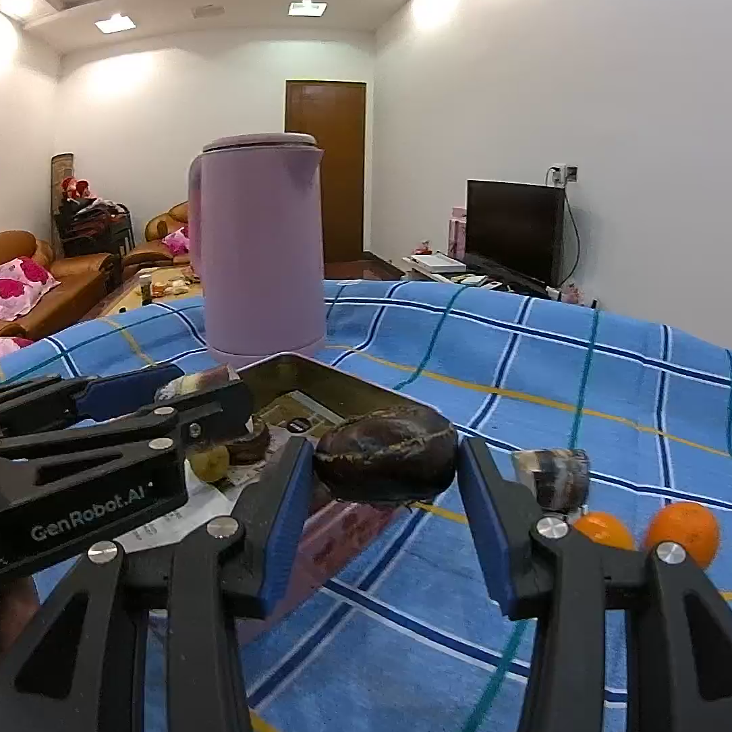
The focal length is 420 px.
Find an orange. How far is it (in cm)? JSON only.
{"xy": [601, 526], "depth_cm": 17.3}
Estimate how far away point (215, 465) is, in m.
0.238
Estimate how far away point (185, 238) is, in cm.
308.5
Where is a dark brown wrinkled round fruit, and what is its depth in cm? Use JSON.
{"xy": [384, 456], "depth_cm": 10.5}
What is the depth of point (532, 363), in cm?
37.2
